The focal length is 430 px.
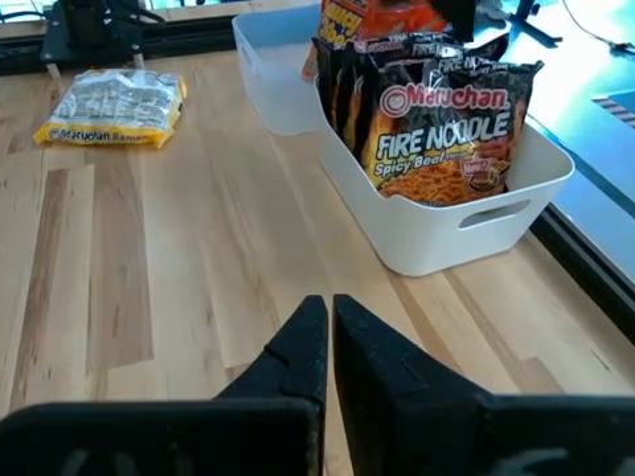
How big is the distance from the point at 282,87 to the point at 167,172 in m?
0.144

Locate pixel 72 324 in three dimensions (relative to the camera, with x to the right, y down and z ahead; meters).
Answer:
(-0.173, 0.061, 0.292)

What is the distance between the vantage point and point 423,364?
0.071 metres

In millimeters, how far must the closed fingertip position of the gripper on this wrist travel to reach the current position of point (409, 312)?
219

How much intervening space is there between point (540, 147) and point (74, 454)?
368mm

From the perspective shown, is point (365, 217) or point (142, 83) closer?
point (365, 217)

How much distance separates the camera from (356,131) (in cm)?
33.5

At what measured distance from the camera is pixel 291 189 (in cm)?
40.3

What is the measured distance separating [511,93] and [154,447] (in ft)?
1.149

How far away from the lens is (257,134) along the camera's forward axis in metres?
0.464

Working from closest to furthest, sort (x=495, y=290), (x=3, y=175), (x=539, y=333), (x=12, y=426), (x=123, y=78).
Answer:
(x=12, y=426)
(x=539, y=333)
(x=495, y=290)
(x=3, y=175)
(x=123, y=78)

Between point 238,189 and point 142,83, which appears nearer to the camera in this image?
point 238,189

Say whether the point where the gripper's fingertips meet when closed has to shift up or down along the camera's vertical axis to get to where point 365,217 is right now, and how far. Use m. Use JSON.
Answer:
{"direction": "up", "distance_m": 0.035}

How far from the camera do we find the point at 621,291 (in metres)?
0.321

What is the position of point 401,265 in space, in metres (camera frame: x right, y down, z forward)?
(0.062, 0.020, 0.327)

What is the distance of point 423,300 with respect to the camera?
32.5 centimetres

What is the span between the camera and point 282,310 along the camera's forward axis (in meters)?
0.312

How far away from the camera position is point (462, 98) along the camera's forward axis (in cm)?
31.7

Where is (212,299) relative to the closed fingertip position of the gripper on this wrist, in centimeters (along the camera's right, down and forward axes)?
(-8.2, 2.7, 20.5)

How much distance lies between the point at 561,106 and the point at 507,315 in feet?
7.724

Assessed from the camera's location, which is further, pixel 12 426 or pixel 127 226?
pixel 127 226

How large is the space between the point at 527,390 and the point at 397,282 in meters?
0.111

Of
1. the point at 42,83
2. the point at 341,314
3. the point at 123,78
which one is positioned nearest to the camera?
the point at 341,314

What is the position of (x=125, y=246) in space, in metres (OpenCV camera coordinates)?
(-0.158, 0.007, 0.343)

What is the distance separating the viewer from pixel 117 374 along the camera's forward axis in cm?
26.9

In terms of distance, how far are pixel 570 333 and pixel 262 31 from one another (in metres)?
0.497

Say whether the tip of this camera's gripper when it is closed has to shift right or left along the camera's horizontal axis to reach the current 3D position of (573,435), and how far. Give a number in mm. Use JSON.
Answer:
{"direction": "right", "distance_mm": 18}
